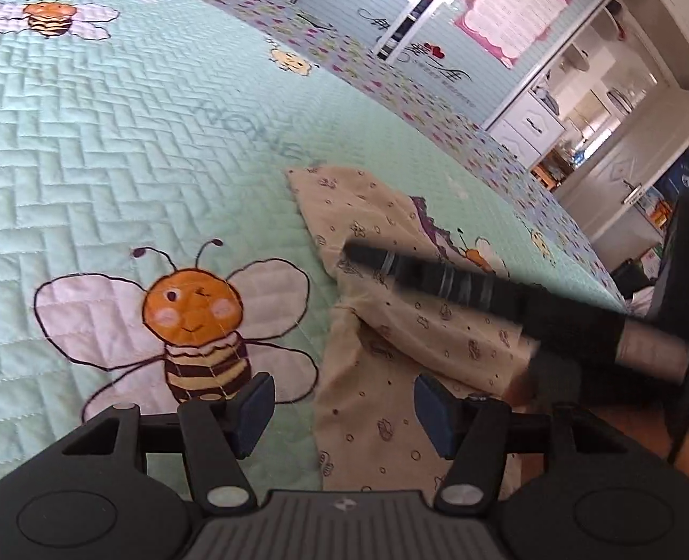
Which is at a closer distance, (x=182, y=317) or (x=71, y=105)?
(x=182, y=317)

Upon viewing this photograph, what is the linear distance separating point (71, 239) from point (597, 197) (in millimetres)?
3187

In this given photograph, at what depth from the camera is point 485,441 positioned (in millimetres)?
77

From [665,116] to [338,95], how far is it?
3060mm

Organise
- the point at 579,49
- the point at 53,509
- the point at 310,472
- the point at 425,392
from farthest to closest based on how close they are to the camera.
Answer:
the point at 579,49 → the point at 310,472 → the point at 425,392 → the point at 53,509

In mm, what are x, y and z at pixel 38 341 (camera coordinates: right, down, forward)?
(-120, 24, 120)

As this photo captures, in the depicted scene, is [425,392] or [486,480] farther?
[425,392]

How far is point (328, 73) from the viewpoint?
0.623 m

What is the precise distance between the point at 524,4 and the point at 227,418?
8.024 ft

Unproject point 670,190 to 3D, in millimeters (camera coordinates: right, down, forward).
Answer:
(2291, -641, 2035)

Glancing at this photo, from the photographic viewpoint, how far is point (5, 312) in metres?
0.115

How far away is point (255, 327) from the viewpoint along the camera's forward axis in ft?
0.638

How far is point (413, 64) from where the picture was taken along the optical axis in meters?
1.984

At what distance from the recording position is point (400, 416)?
204 millimetres

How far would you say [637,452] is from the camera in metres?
0.060

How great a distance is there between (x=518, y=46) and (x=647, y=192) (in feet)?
4.775

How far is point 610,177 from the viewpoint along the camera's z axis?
97.40 inches

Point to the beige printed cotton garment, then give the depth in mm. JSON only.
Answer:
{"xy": [383, 350], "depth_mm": 230}
